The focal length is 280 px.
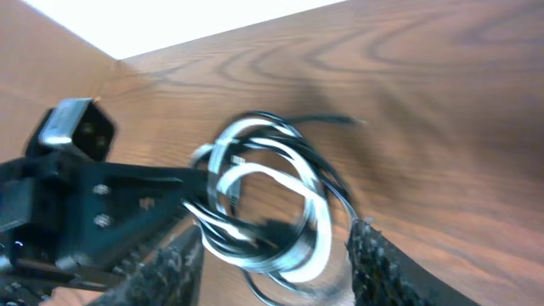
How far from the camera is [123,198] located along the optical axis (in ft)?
0.571

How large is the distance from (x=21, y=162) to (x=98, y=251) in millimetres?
67

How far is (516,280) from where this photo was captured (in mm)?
214

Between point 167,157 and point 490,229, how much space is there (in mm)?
487

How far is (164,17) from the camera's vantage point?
59.7cm

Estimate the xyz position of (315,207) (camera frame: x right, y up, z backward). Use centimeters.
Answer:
(3.0, -3.6, -17.7)

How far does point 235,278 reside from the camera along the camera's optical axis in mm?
353

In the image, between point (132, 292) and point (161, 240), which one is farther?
point (161, 240)

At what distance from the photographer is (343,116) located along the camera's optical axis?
35.2 centimetres

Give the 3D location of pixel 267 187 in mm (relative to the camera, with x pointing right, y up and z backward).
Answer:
(-3, -49, -377)

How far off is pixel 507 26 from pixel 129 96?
29.81 inches

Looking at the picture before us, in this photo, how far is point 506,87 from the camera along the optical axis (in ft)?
0.869

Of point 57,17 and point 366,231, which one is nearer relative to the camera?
point 366,231

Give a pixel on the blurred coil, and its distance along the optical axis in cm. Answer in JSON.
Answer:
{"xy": [264, 200], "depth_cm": 37.1}

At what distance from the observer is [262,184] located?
383 millimetres

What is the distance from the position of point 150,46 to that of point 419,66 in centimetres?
66.7

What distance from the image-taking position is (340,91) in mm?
369
